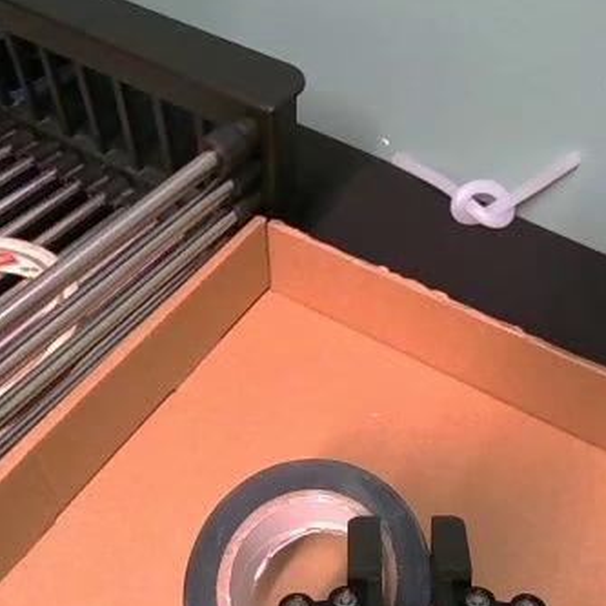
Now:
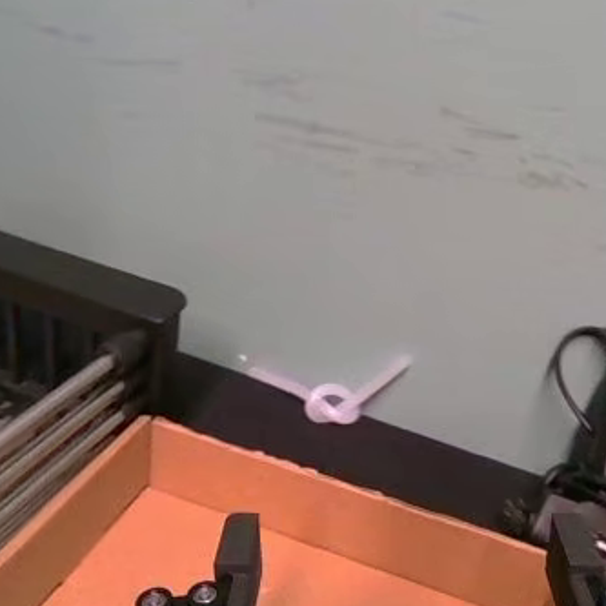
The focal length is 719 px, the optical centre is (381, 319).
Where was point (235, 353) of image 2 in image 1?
[376, 136]
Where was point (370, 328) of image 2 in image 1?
[533, 115]
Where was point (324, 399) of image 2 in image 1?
[474, 198]
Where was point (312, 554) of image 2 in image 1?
[439, 381]
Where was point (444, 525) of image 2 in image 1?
[595, 373]
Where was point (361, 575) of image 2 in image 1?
[492, 412]
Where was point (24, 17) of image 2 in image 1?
out of view
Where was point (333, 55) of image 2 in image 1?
out of view
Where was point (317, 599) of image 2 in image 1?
[439, 434]
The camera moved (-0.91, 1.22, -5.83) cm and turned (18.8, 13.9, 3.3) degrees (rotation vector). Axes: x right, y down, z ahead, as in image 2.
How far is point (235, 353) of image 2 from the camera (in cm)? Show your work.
Match in image 1: (376, 136)
Lens distortion: small
With the camera's turn undone = (376, 136) rotated by (-18.8, -13.9, -3.3) degrees = (195, 381)
Disparity in x = 195 - 235 = -40 px
Pixels from centre = 195 - 381 = -186 px
Depth = (focal length * move right - pixels from centre * move ahead) / disparity = (719 * (-0.91) - (-186) * (-5.83)) / (-40) = (-654.29 - 1084.38) / (-40) = -1738.67 / (-40) = 43.5 cm
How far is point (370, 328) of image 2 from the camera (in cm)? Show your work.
Match in image 1: (533, 115)
Lens distortion: small
With the camera's turn undone = (533, 115) rotated by (-18.8, -13.9, -3.3) degrees = (348, 356)
Disparity in y = 356 - 328 = 28 px
Pixels from centre = 356 - 319 = 37 px
Depth = (focal length * move down - pixels from centre * move ahead) / disparity = (719 * 1.22 - 37 * (-5.83)) / 28 = (877.18 - (-215.71)) / 28 = 1092.89 / 28 = 39.0 cm
